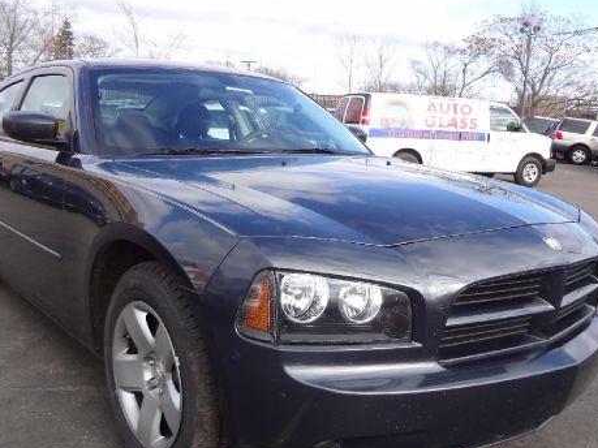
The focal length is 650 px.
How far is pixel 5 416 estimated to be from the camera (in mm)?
2876

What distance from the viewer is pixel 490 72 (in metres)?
44.6

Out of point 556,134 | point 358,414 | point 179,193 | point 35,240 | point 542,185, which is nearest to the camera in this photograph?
point 358,414

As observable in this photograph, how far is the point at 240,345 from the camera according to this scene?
188cm

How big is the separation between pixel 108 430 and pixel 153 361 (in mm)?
628

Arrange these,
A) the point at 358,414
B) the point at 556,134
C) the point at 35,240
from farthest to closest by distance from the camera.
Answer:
the point at 556,134 > the point at 35,240 > the point at 358,414

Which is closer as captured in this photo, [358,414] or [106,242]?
[358,414]

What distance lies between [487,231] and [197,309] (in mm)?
1017

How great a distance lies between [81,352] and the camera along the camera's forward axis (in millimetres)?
3646

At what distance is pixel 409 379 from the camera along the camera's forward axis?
187 centimetres

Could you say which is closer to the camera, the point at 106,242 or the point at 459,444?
the point at 459,444

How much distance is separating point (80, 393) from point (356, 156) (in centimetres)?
186

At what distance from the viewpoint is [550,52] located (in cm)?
4378

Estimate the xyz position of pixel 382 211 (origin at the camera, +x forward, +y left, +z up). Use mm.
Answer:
(2278, -293, 43)

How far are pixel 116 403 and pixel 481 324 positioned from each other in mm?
1486

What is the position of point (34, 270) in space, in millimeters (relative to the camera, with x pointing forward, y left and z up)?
(3322, 1355, -238)

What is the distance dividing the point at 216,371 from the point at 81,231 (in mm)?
1097

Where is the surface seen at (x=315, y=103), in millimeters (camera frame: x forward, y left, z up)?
(4192, -109, 769)

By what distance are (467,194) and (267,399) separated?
128cm

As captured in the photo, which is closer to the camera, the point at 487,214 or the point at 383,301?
the point at 383,301

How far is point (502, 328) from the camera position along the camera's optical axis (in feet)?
6.90

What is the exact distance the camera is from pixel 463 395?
191 cm

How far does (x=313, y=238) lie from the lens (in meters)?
1.96
